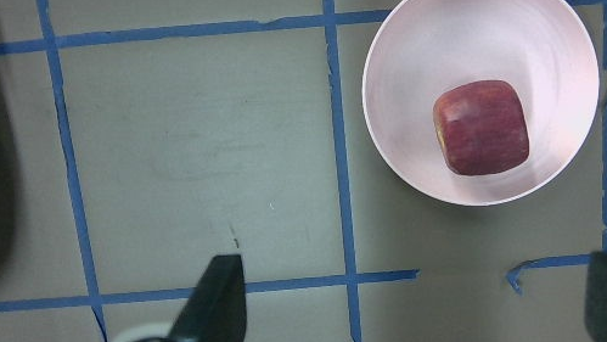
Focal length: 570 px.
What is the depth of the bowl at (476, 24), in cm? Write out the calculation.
Real span ≈ 19.5 cm
Edge pixels: (363, 87), (597, 87)
Span in pixels = 597 - 363 = 234 px
Distance from the camera = focal length * real span / span in pixels = 570 * 19.5 / 234 = 47.5 cm
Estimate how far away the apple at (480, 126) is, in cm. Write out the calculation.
Real span ≈ 7.2 cm
Edge pixels: (470, 83), (492, 174)
Span in pixels = sqrt((492 - 470)^2 + (174 - 83)^2) = 94 px
Distance from the camera = focal length * real span / span in pixels = 570 * 7.2 / 94 = 43.7 cm
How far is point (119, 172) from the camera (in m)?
0.502
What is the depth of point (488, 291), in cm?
53.2
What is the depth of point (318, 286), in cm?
52.7
